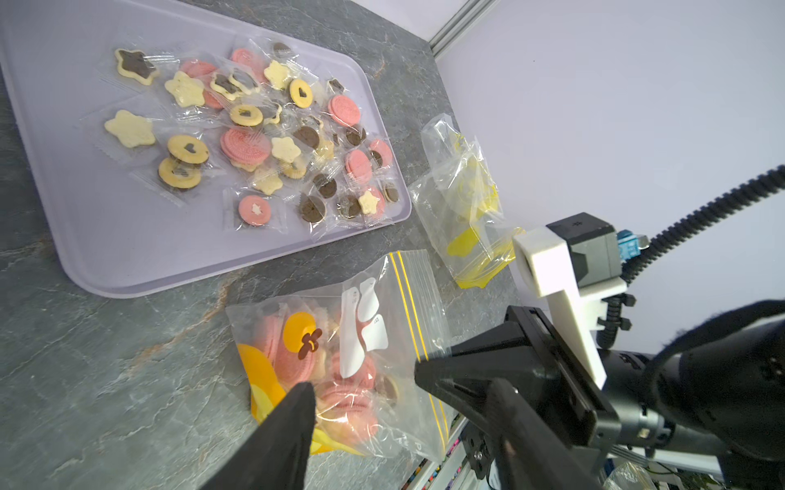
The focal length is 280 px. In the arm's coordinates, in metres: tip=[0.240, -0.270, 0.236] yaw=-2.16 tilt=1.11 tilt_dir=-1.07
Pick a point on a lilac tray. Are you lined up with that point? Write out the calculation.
Lilac tray: at (137, 246)
Spot straight below the gripper: (224, 389)
Gap right in the image ≈ -0.088 m
Gap up in the image ≈ 0.098 m
Image right, in the arm's axes = (cos(yaw), sin(yaw)) = (cos(-2.16), sin(-2.16)) = (-0.556, -0.831)
Image up, in the arm's axes = (-sin(yaw), cos(yaw)) = (0.831, -0.556)
Move = gap right × image right + gap up × image up = -0.088 × (-0.556, -0.831) + 0.098 × (0.831, -0.556) = (0.130, 0.019) m
Goal = tip + move = (0.240, -0.270) + (0.130, 0.019) = (0.370, -0.251) m
Length of the move = √(0.130² + 0.019²) = 0.131 m
Lined up (within 0.02 m)? 0.131 ≥ 0.02, so no
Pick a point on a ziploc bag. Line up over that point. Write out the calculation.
Ziploc bag: at (454, 194)
Spot straight below the gripper: (224, 389)
Gap right in the image ≈ 0.238 m
Gap up in the image ≈ 0.253 m
Image right, in the arm's axes = (cos(yaw), sin(yaw)) = (cos(-2.16), sin(-2.16)) = (-0.556, -0.831)
Image up, in the arm's axes = (-sin(yaw), cos(yaw)) = (0.831, -0.556)
Move = gap right × image right + gap up × image up = 0.238 × (-0.556, -0.831) + 0.253 × (0.831, -0.556) = (0.078, -0.338) m
Goal = tip + move = (0.240, -0.270) + (0.078, -0.338) = (0.318, -0.608) m
Length of the move = √(0.078² + (-0.338)²) = 0.347 m
Lined up before the move (within 0.02 m)? 0.347 ≥ 0.02, so no
